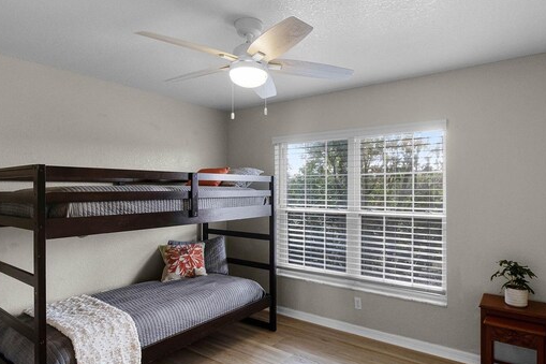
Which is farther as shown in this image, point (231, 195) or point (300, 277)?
point (300, 277)

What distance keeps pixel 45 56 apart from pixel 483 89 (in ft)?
11.1

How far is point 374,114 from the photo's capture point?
326cm

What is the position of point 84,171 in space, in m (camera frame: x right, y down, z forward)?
(-1.15, -0.06, 2.16)

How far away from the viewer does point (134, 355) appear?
2330 millimetres

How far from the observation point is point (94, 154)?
3.23m

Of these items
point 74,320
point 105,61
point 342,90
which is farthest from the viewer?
point 342,90

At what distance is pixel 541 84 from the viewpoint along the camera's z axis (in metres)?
2.42

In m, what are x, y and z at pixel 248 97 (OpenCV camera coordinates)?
(-0.26, -0.91, 3.75)

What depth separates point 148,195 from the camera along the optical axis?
2476 mm

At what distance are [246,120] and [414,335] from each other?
3.00m

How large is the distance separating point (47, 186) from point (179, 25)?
5.81 feet

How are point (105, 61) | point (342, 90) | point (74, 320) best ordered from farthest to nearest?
point (342, 90), point (105, 61), point (74, 320)

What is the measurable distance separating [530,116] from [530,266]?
1130 millimetres

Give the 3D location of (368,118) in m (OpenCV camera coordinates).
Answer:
(0.94, -0.62, 3.30)

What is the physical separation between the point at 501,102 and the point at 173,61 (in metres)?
2.59

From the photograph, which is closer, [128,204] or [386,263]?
[128,204]

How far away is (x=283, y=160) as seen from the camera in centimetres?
398

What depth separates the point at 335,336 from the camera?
10.7 feet

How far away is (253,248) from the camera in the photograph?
4.10 m

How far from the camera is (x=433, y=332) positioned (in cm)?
286

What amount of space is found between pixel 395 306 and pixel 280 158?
201 centimetres
